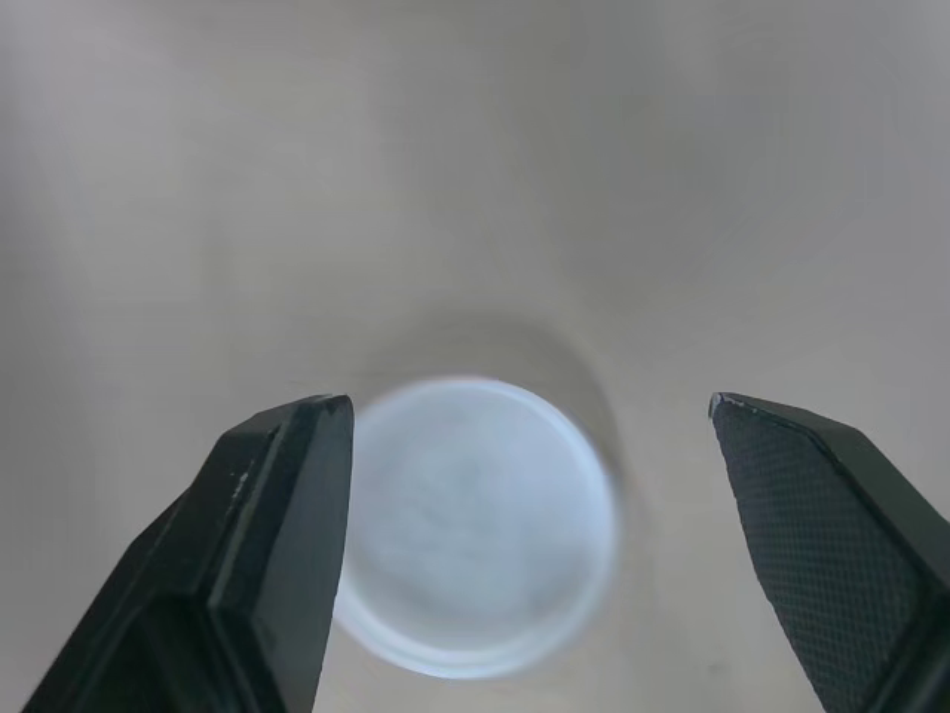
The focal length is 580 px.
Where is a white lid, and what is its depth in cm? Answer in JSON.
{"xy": [480, 556], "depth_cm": 13.0}
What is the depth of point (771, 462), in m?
0.081
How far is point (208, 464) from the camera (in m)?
0.066
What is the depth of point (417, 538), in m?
0.132
